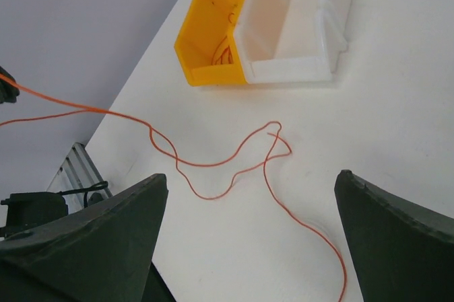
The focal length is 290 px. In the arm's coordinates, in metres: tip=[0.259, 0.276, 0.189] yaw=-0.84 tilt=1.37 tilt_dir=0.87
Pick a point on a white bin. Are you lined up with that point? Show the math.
White bin: at (292, 21)
Where the gripper would land if it went straight down: (351, 225)
Gap right in the picture ≈ -0.038 m
Gap up in the picture ≈ 0.295 m
Picture right, in the arm's axes = (cos(yaw), sin(yaw)) = (cos(-0.84), sin(-0.84)) = (0.667, -0.745)
Picture up, in the arm's axes = (-sin(yaw), cos(yaw)) = (0.745, 0.667)
Move = gap right × picture right + gap up × picture up = -0.038 × (0.667, -0.745) + 0.295 × (0.745, 0.667) = (0.194, 0.225) m
New position = tip + move = (0.259, 0.276) + (0.194, 0.225) = (0.453, 0.501) m
Distance to move = √(0.194² + 0.225²) = 0.297 m
Lined up (within 0.02 m)? 0.297 ≥ 0.02, so no
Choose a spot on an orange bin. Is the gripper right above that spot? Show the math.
Orange bin: at (206, 49)
Where the gripper would land if it went straight down: (351, 225)
Gap right in the picture ≈ -0.180 m
Gap up in the picture ≈ 0.296 m
Picture right, in the arm's axes = (cos(yaw), sin(yaw)) = (cos(-0.84), sin(-0.84)) = (0.667, -0.745)
Picture up, in the arm's axes = (-sin(yaw), cos(yaw)) = (0.745, 0.667)
Move = gap right × picture right + gap up × picture up = -0.180 × (0.667, -0.745) + 0.296 × (0.745, 0.667) = (0.100, 0.332) m
New position = tip + move = (0.259, 0.276) + (0.100, 0.332) = (0.359, 0.608) m
Distance to move = √(0.100² + 0.332²) = 0.347 m
Lined up (within 0.02 m)? 0.347 ≥ 0.02, so no
